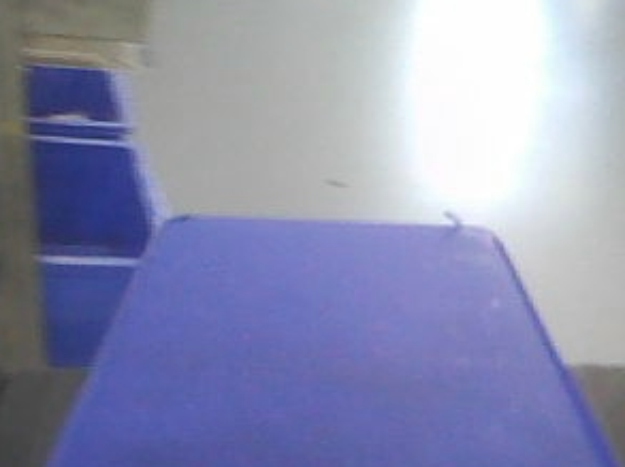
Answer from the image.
<question>How far does the camera sit from the point at (536, 229)? Roughly is fine.</question>
<answer>2.6m</answer>
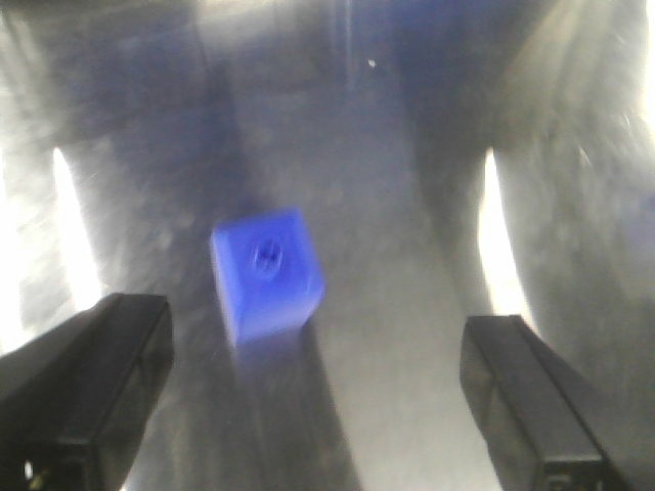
<question>How far does the camera sit from the point at (138, 350)? Roughly is fine.</question>
<answer>0.1m</answer>
